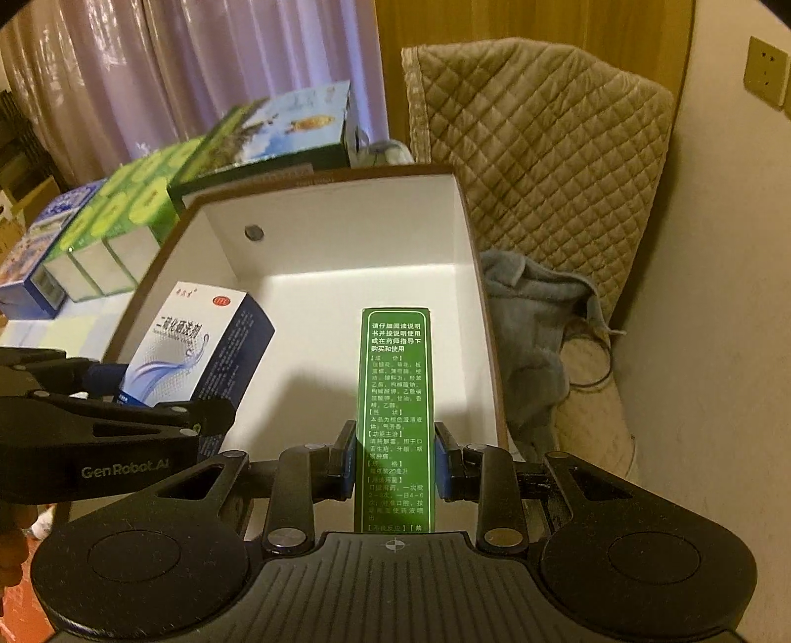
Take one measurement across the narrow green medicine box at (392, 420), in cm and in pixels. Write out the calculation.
True size ≈ 2.6 cm
Edges: (357, 420), (432, 420)
Size in the image = 432 - 357 = 75 px
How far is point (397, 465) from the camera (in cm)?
12.0
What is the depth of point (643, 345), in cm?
64.4
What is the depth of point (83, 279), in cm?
38.7
